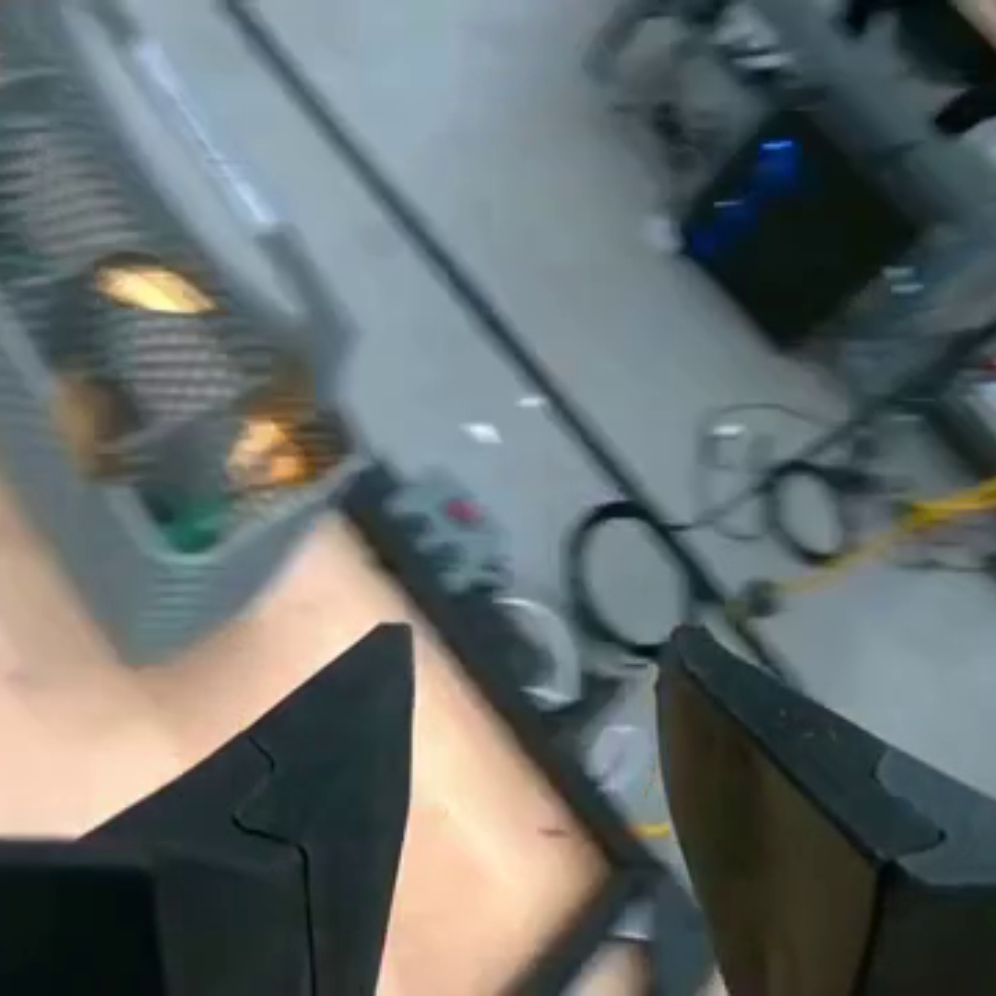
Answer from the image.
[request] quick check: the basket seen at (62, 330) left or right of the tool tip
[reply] Left
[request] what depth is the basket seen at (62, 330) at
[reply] 16.9 inches
